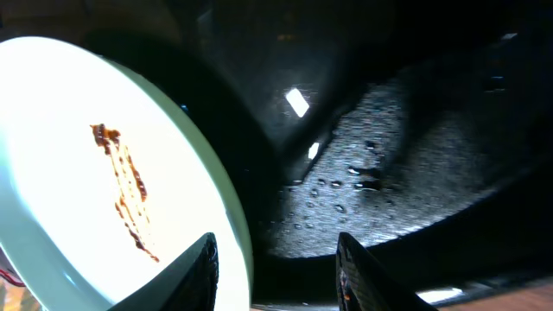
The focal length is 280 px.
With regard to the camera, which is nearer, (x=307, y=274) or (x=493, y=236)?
(x=493, y=236)

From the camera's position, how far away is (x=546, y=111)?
0.065m

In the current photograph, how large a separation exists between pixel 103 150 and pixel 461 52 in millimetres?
158

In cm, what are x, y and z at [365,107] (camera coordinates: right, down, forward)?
(2.7, -1.4, 8.3)

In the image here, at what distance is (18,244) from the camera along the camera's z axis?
19.7 centimetres

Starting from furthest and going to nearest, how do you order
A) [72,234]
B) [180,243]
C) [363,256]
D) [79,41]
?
[72,234], [180,243], [79,41], [363,256]

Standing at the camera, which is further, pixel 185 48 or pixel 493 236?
pixel 185 48

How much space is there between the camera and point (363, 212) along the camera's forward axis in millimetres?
101

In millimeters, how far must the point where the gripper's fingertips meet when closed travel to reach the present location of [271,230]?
31

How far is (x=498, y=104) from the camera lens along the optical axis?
69mm

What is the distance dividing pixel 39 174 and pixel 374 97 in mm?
218

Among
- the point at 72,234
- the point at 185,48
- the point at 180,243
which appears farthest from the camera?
the point at 72,234

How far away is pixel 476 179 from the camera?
0.259ft

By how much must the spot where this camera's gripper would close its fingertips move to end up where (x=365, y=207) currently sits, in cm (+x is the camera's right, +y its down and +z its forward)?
(3.3, -1.6, 0.5)

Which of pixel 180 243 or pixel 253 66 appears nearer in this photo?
pixel 253 66

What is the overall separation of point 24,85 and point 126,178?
6.7 centimetres

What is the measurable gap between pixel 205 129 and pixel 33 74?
89mm

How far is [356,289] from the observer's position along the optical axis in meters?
0.076

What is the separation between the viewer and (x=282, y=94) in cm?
9.3

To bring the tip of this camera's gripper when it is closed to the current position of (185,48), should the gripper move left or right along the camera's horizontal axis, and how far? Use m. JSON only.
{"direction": "left", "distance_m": 0.032}

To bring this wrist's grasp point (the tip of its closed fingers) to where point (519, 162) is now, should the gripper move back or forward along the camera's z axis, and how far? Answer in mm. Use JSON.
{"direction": "back", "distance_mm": 22}

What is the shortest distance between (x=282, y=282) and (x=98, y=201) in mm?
124

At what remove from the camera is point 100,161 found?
152 millimetres

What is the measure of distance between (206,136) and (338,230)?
0.215ft

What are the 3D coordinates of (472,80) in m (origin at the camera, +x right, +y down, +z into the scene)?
(0.049, -0.018, 0.069)

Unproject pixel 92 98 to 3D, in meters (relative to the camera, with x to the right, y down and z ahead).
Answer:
(-0.082, -0.025, 0.126)

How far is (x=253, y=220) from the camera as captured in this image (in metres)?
0.129
